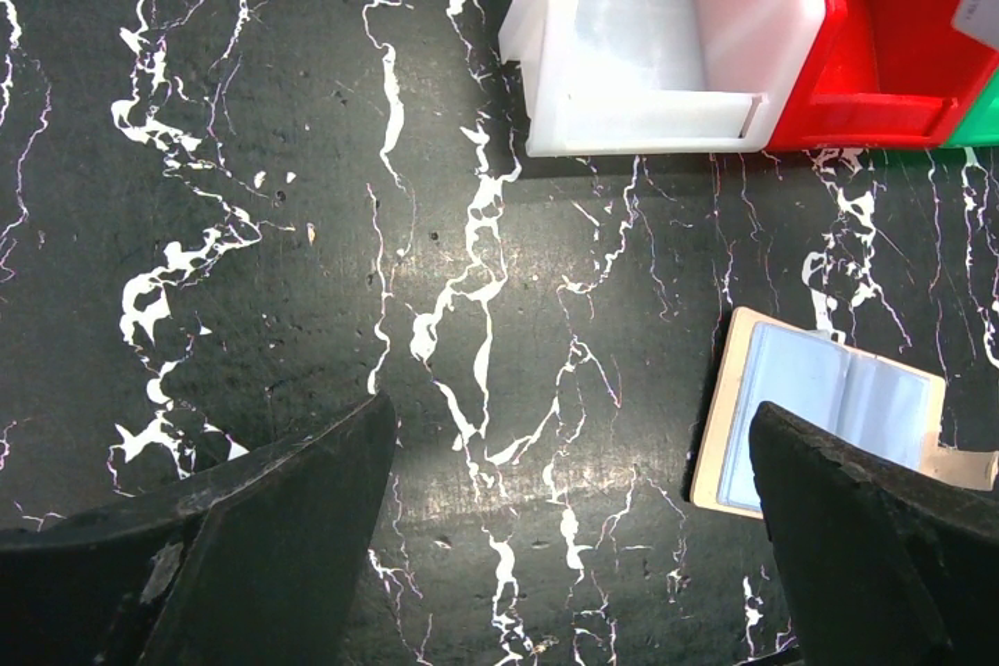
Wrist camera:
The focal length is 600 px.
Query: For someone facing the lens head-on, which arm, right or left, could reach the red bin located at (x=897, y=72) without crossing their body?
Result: left
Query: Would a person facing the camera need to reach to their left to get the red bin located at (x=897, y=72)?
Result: yes
